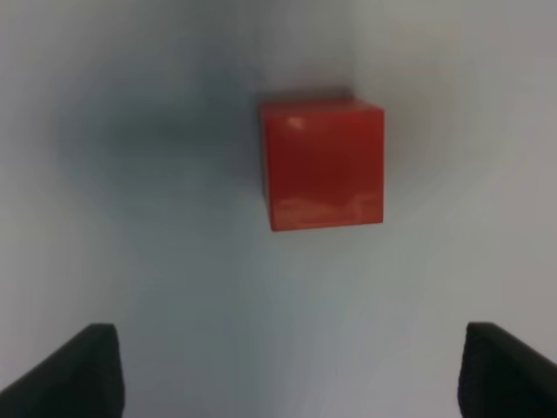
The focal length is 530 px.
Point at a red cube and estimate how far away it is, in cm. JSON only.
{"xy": [324, 145], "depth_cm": 18.0}
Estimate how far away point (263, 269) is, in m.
0.24
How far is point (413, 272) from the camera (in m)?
0.25
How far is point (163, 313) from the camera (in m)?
0.25
